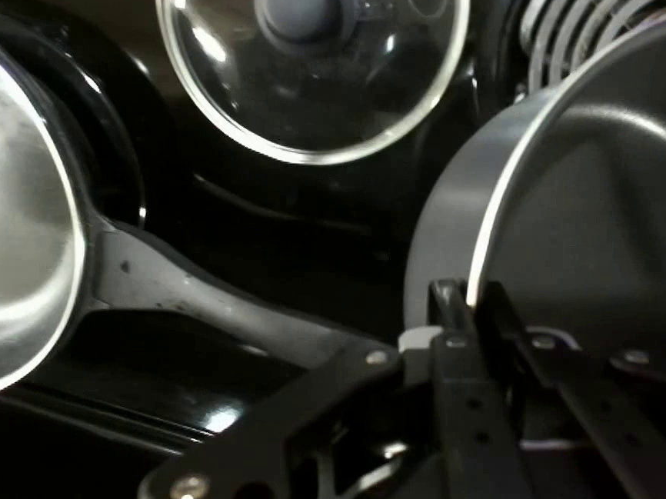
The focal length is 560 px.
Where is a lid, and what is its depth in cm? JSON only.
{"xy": [316, 67], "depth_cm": 36.8}
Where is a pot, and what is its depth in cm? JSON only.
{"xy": [1, 259], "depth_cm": 42.3}
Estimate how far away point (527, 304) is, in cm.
23.6
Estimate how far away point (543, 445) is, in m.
0.099
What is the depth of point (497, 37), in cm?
35.0
